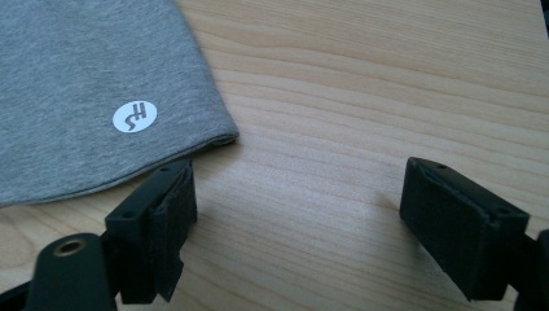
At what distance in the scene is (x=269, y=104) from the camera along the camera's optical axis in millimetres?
127

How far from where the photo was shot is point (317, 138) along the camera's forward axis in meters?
0.12

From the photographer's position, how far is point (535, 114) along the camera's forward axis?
4.80 inches

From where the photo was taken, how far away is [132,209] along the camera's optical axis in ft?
0.20

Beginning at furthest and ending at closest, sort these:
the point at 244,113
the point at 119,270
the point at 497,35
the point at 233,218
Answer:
the point at 497,35 → the point at 244,113 → the point at 233,218 → the point at 119,270

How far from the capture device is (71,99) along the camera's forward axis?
0.12 m

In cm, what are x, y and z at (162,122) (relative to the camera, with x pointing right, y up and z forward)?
(-4.7, 1.4, 11.7)

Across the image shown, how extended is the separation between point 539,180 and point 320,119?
86 millimetres

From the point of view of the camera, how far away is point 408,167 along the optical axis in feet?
0.28

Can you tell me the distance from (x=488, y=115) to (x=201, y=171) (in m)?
0.12

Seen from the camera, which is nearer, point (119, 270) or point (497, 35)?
point (119, 270)

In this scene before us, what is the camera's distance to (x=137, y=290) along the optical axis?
0.06 m

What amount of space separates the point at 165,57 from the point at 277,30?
0.06 m

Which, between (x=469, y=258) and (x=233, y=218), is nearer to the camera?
(x=469, y=258)

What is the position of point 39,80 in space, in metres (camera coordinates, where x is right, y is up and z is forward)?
(-0.109, 0.035, 0.130)

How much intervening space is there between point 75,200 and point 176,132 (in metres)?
0.04

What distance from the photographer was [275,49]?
0.475ft
